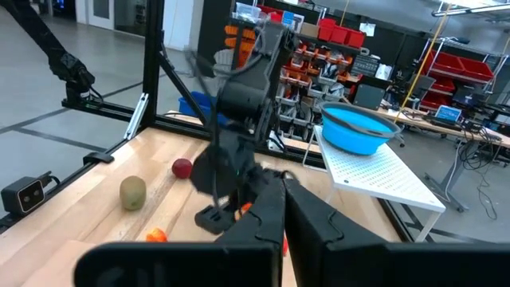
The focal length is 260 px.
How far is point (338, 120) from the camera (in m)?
0.577
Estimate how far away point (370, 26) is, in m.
3.761
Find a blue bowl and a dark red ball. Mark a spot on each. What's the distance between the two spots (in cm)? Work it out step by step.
Blue bowl: at (356, 131), depth ≈ 56.0 cm
Dark red ball: at (183, 166), depth ≈ 60.0 cm
Offset across the image ≈ 39.5 cm
Depth offset = 60.0 - 56.0 = 4.0 cm
Total distance = √(offset across the image² + depth offset²) = √(39.5² + 4.0²) = 39.7 cm
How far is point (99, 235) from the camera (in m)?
0.420
